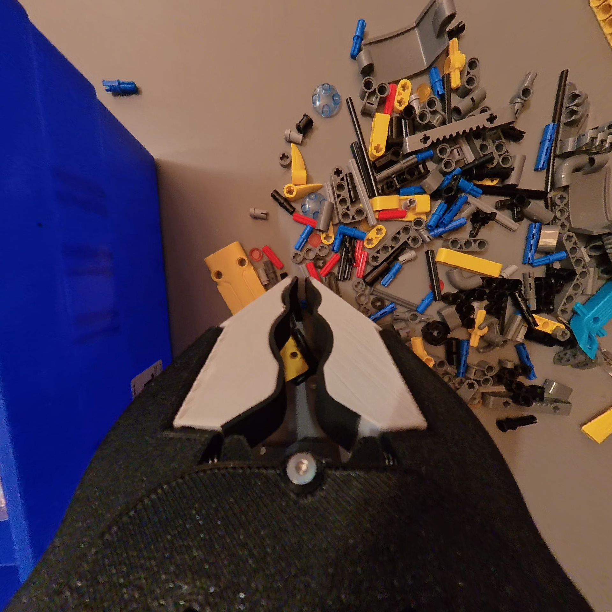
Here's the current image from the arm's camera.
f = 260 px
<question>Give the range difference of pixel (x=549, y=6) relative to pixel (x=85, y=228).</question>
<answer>Approx. 2.1 inches.</answer>
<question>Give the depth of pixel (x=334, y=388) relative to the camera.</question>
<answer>Approx. 2.9 inches.</answer>
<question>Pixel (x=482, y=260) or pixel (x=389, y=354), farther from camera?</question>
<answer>Pixel (x=482, y=260).</answer>
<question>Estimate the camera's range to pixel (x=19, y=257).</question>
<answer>Approx. 2.6 inches.</answer>
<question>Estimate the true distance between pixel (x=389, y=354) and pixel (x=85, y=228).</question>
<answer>Approx. 4.5 inches.</answer>
